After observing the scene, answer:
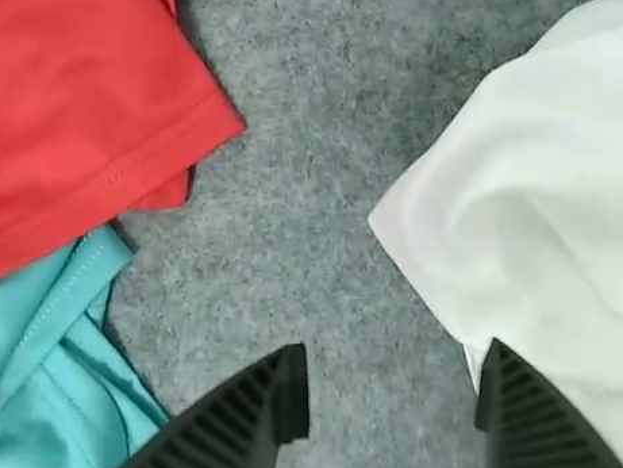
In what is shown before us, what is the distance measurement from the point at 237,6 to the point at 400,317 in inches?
5.10

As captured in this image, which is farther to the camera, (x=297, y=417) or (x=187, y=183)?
(x=187, y=183)

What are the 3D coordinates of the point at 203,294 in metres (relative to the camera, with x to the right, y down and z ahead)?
(-0.041, 0.023, 0.233)

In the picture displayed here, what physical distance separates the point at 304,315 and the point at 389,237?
1.72 inches

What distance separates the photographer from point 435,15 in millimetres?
223

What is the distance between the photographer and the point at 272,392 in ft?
0.38

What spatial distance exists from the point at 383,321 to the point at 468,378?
1.51 inches

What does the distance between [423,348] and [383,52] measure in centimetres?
11.0

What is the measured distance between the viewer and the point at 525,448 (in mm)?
94

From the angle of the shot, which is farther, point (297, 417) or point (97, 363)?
point (97, 363)

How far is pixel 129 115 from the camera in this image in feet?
0.71

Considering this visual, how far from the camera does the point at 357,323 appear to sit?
228mm

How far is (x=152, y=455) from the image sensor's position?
95mm

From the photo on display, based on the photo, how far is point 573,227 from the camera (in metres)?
0.22

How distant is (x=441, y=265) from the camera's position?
0.22m

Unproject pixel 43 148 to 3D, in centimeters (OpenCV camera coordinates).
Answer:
(-9.1, -2.9, 21.6)

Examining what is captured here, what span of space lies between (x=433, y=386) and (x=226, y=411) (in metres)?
0.14

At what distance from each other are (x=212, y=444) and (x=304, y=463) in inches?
5.64

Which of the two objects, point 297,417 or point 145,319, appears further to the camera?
point 145,319

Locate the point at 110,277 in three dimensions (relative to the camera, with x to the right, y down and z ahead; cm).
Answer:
(-7.4, 1.6, 22.9)

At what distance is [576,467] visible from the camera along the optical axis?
0.290ft
